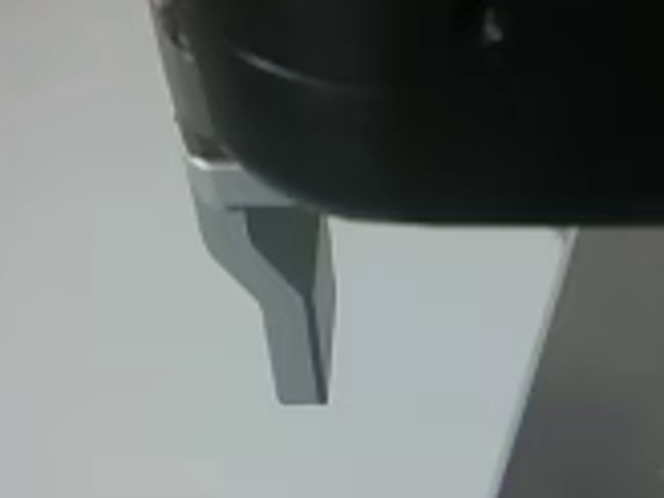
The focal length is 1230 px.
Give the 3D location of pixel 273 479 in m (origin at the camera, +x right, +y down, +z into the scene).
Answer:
(-0.017, 0.068, 0.364)

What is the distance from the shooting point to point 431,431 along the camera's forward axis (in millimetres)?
377

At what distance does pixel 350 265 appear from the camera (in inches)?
16.83

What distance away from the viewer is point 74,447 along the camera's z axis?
1.221 feet

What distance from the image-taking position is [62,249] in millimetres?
430

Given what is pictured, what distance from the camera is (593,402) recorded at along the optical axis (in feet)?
1.259

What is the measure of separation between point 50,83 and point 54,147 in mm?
39

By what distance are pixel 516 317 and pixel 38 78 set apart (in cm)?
21.3

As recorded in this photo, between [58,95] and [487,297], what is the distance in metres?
0.188

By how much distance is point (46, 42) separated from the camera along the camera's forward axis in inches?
20.15

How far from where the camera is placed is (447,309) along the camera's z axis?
413 millimetres

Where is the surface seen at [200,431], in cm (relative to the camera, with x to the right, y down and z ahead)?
(-4.0, 5.6, 37.6)

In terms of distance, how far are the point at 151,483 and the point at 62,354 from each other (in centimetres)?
5.9

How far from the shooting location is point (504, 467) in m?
0.367

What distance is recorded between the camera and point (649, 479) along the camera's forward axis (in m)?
0.363

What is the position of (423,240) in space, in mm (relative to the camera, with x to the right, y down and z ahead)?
(32, -3, 436)
